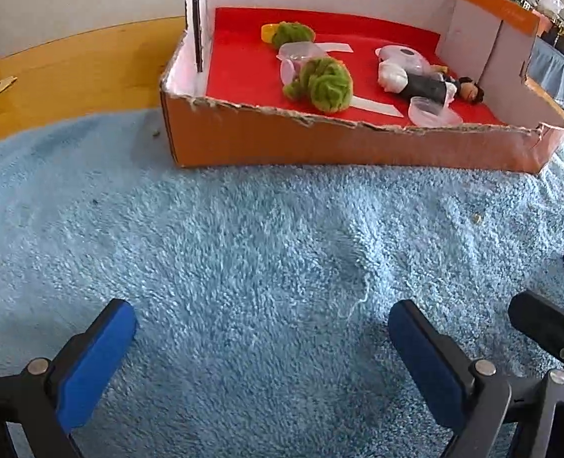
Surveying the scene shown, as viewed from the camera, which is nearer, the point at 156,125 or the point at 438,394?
the point at 438,394

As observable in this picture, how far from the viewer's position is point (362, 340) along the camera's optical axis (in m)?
0.111

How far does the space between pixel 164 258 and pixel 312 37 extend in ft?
0.716

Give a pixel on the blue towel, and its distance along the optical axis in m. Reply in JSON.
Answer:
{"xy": [236, 268], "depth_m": 0.123}

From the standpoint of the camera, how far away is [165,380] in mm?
95

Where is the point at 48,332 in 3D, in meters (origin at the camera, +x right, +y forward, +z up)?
(-0.096, 0.095, -0.045)

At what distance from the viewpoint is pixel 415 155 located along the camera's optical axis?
0.505 ft

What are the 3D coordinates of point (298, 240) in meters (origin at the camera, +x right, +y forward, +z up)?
(0.007, 0.134, -0.005)

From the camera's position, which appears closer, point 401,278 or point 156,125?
point 401,278

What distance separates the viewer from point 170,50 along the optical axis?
24.9 centimetres

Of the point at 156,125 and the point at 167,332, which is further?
the point at 156,125

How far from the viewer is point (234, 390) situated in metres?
0.096

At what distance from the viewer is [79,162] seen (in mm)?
147

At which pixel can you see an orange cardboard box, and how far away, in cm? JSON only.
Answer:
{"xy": [261, 136], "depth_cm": 13.0}

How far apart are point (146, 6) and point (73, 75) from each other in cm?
101.6

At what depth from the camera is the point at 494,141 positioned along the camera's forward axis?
14.0cm

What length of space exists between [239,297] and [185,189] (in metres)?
0.062

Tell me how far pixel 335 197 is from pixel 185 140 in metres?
0.077

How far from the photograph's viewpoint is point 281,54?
211mm

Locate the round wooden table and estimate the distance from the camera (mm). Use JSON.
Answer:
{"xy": [62, 78], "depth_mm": 217}

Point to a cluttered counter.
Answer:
[560, 69]
